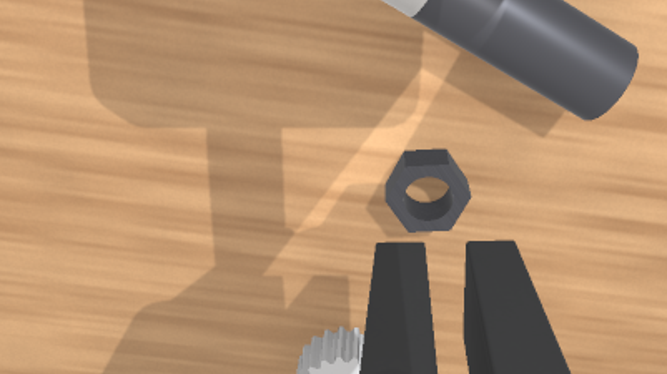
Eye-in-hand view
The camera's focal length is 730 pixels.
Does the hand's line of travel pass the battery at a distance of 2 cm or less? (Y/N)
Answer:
N.
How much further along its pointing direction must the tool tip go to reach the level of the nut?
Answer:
5.8 cm.
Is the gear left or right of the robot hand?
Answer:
Left.
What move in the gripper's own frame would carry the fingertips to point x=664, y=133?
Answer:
Right: 6.2 cm, up: 0.6 cm and forward: 6.3 cm.
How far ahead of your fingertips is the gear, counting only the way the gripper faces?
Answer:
5.0 cm.
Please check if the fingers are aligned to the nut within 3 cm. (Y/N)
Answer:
Y.
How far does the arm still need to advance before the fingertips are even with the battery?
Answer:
4.1 cm.
